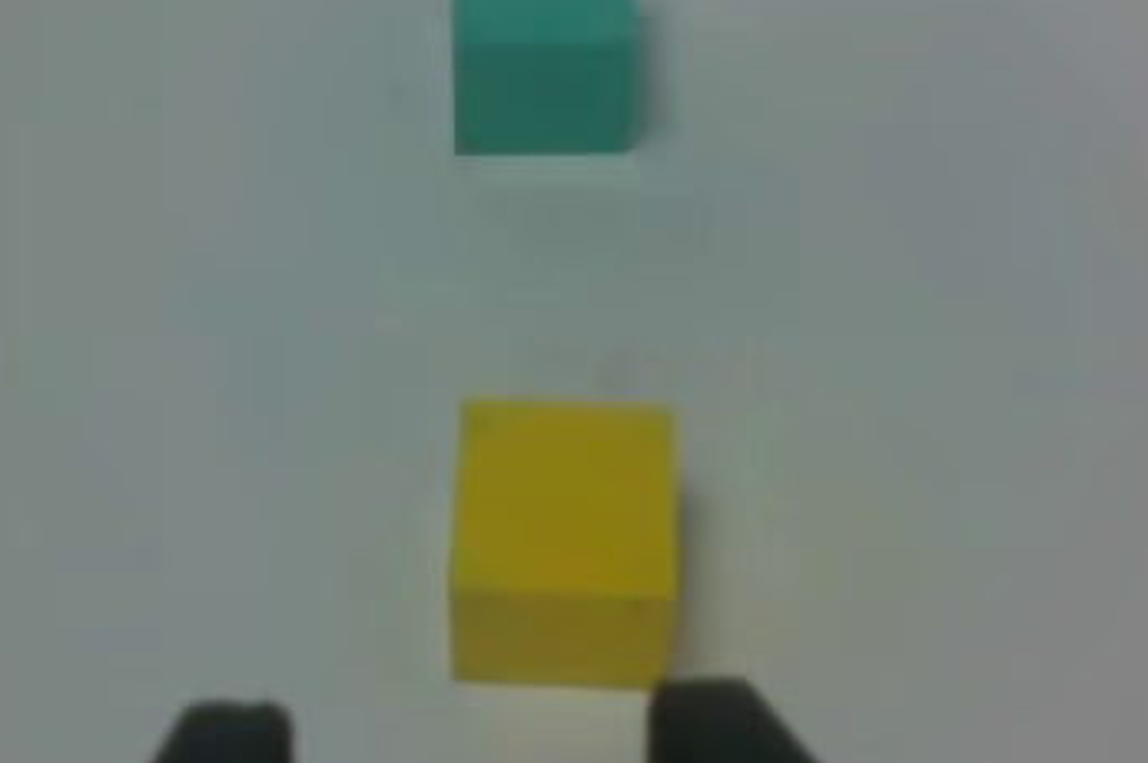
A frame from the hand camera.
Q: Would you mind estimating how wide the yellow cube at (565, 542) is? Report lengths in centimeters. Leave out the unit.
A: 3.8
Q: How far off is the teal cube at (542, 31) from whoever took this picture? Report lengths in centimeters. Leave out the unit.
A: 41.2
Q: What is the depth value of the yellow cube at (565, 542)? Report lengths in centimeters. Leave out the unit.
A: 34.2
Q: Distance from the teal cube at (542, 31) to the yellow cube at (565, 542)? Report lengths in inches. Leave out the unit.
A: 4.7
